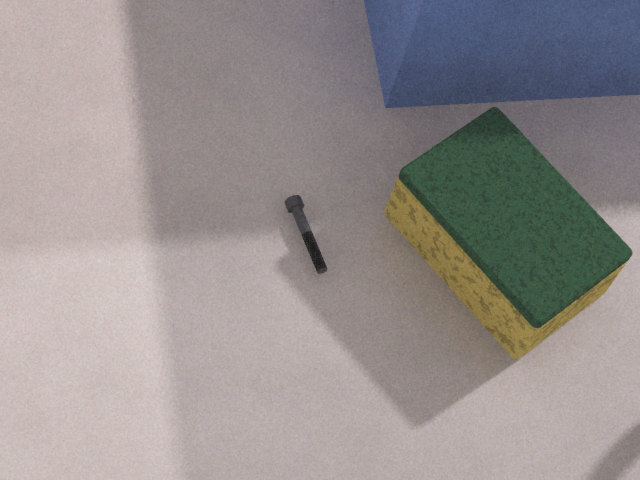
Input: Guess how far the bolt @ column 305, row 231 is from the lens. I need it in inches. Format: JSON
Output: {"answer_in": 27.8}
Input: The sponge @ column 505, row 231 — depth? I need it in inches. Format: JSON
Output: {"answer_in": 26.9}
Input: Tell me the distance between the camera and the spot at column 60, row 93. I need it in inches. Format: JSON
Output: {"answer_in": 28.6}
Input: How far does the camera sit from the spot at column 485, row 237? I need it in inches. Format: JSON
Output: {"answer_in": 26.7}
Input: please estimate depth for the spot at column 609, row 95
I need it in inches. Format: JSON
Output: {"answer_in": 30.3}
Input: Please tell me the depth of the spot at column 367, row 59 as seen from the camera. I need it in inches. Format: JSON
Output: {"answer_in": 29.9}
